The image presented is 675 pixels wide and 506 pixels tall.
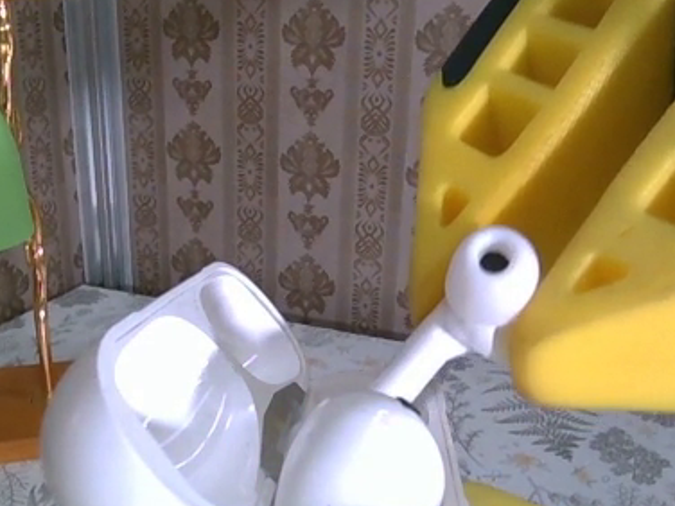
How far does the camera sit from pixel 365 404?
6.4cm

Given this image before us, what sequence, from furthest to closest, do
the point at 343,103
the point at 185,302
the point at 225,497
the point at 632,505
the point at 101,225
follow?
the point at 101,225, the point at 343,103, the point at 632,505, the point at 185,302, the point at 225,497

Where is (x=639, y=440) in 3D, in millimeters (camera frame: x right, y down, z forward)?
(242, 150, 550)

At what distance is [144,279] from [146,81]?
0.241m

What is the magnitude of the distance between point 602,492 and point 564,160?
45.3cm

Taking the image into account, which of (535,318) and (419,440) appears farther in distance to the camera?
(535,318)

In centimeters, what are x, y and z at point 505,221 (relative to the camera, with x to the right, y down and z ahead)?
(2.3, -0.4, 9.7)

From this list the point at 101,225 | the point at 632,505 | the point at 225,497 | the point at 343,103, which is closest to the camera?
the point at 225,497

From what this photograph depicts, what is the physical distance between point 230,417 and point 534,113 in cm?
6.1

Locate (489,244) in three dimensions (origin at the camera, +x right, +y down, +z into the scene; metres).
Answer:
(0.019, -0.001, 0.086)

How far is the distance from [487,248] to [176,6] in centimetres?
74.6

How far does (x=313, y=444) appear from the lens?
0.204 ft

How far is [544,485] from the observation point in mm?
492

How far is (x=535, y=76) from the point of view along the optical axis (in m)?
0.108

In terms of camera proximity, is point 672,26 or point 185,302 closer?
point 185,302

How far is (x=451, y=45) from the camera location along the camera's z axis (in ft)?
2.214

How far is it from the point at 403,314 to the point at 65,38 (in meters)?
0.477

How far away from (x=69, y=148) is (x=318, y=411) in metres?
0.807

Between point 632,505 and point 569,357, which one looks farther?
point 632,505

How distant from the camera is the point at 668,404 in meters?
0.089

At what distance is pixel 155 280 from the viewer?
2.851ft

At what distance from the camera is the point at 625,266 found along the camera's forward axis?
0.081 metres

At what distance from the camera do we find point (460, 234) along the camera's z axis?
3.76 inches
